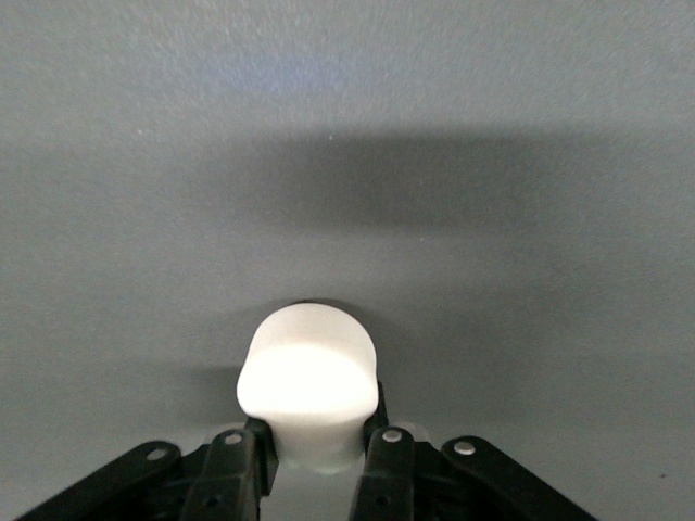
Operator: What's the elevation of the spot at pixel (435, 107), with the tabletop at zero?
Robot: Roughly 0.0cm
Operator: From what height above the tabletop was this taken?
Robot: Roughly 14.1cm
